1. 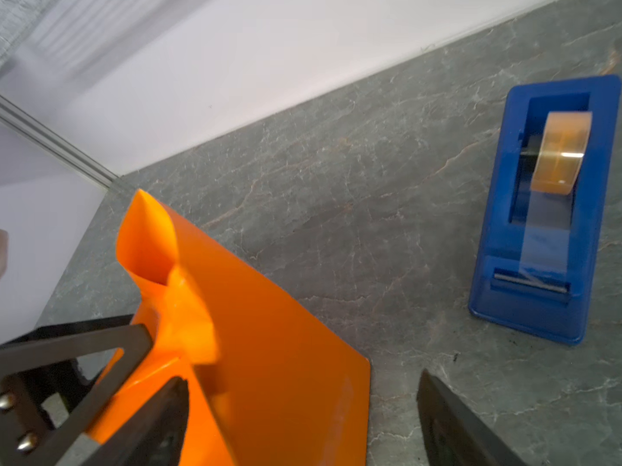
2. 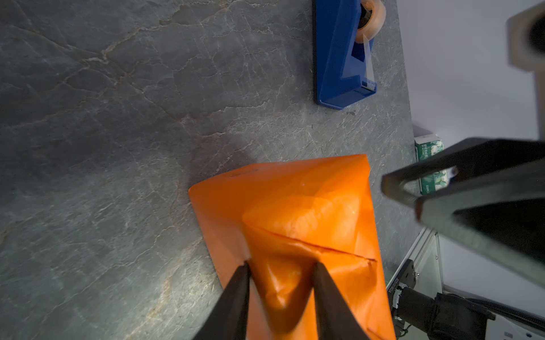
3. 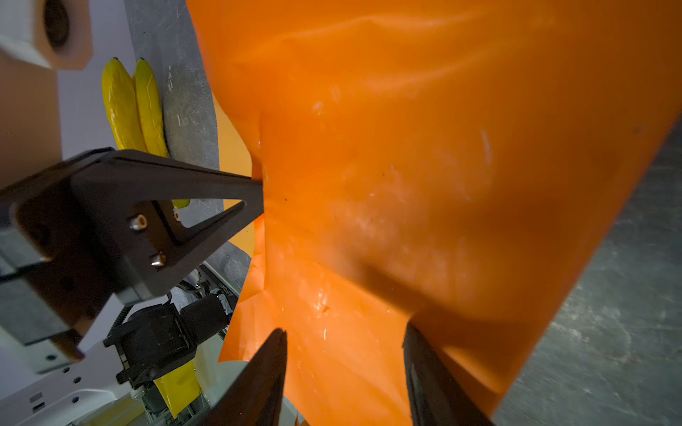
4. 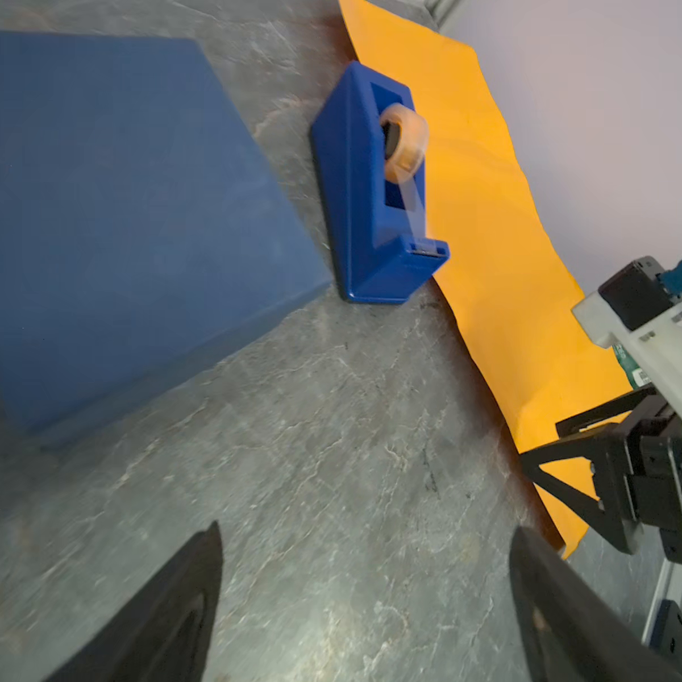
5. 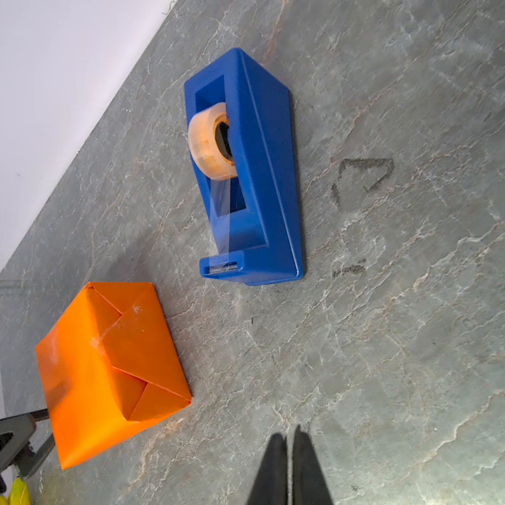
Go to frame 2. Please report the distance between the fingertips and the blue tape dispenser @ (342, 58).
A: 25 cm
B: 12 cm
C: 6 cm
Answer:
A
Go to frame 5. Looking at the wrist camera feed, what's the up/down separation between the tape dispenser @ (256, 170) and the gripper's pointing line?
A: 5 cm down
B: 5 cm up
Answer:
B
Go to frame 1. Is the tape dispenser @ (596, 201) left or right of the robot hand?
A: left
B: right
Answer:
B
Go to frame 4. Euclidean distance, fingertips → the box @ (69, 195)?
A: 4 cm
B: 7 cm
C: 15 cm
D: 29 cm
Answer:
C
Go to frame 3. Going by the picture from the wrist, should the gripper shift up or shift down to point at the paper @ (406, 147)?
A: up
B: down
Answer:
A
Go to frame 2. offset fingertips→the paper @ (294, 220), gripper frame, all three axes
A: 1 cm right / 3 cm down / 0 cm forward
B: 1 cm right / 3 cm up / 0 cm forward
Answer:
B
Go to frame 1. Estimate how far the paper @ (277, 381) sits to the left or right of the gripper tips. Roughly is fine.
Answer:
1 cm left.
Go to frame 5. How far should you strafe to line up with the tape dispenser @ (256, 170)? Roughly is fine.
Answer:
2 cm left.
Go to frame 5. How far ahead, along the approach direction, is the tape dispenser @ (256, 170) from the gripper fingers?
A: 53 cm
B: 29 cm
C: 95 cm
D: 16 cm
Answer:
D
